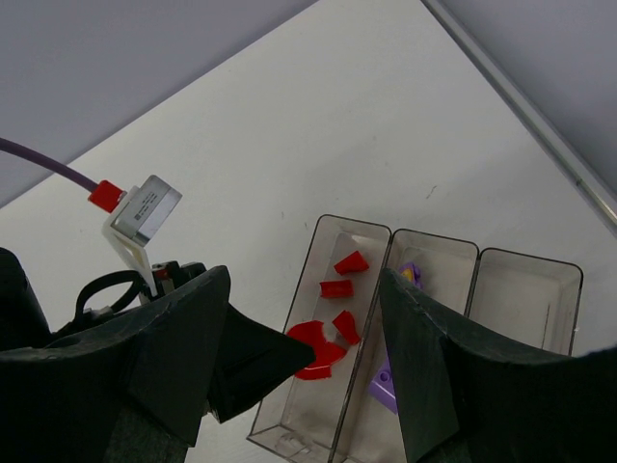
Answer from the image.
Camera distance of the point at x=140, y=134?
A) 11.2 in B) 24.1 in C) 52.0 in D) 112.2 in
B
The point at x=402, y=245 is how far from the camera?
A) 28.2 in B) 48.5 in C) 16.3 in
C
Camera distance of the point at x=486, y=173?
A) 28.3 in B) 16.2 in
B
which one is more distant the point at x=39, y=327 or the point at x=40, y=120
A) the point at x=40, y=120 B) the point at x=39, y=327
A
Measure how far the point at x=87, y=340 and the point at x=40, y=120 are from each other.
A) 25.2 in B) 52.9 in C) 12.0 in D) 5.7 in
A
